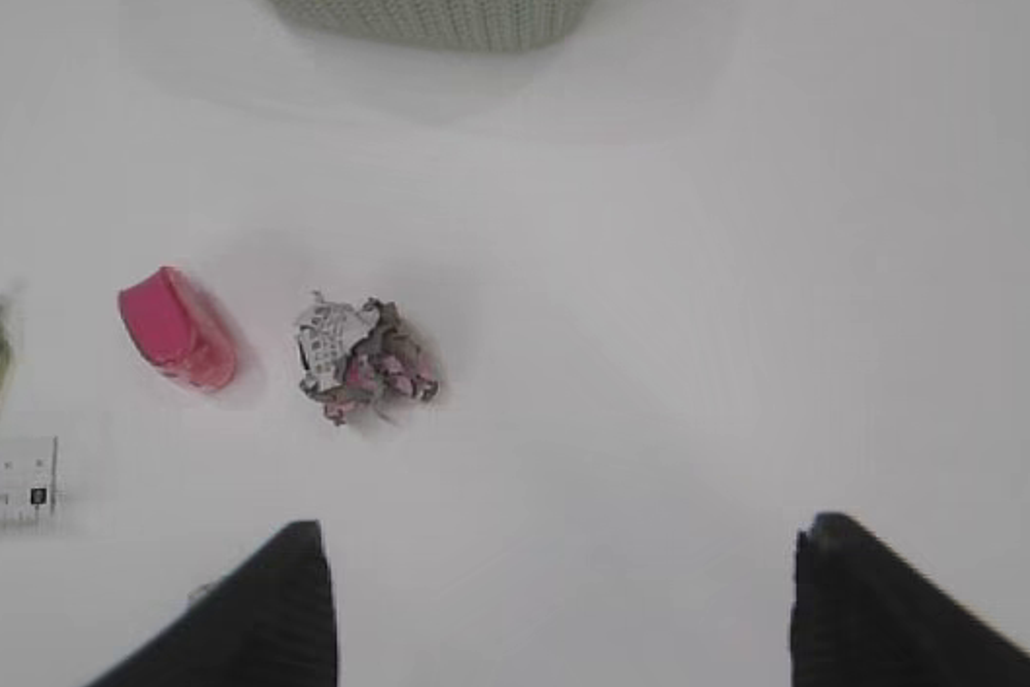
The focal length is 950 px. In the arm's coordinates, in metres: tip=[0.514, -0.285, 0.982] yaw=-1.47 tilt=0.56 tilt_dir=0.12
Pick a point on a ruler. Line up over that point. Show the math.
Ruler: pixel (8, 487)
Where the gripper would land: (556, 503)
Gap right in the picture ≈ -0.174 m
Gap up in the picture ≈ 0.007 m
Picture right, in the arm's axes = (cos(yaw), sin(yaw)) = (cos(-1.47), sin(-1.47)) = (0.101, -0.995)
Picture up, in the arm's axes = (-sin(yaw), cos(yaw)) = (0.995, 0.101)
Move = gap right * picture right + gap up * picture up = -0.174 * (0.101, -0.995) + 0.007 * (0.995, 0.101) = (-0.011, 0.174) m
Goal = tip + move = (0.514, -0.285) + (-0.011, 0.174) = (0.503, -0.111) m
Length of the move = sqrt((-0.011)^2 + 0.174^2) = 0.174 m
Lined up to begin with (within 0.02 m)? 0.174 >= 0.02, so no
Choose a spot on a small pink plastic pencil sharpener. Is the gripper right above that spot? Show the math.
Small pink plastic pencil sharpener: pixel (178, 331)
Where the gripper would land: (556, 503)
Gap right in the picture ≈ -0.115 m
Gap up in the picture ≈ 0.053 m
Picture right, in the arm's axes = (cos(yaw), sin(yaw)) = (cos(-1.47), sin(-1.47)) = (0.101, -0.995)
Picture up, in the arm's axes = (-sin(yaw), cos(yaw)) = (0.995, 0.101)
Move = gap right * picture right + gap up * picture up = -0.115 * (0.101, -0.995) + 0.053 * (0.995, 0.101) = (0.041, 0.120) m
Goal = tip + move = (0.514, -0.285) + (0.041, 0.120) = (0.555, -0.165) m
Length of the move = sqrt(0.041^2 + 0.120^2) = 0.127 m
Lined up (within 0.02 m)? 0.127 >= 0.02, so no
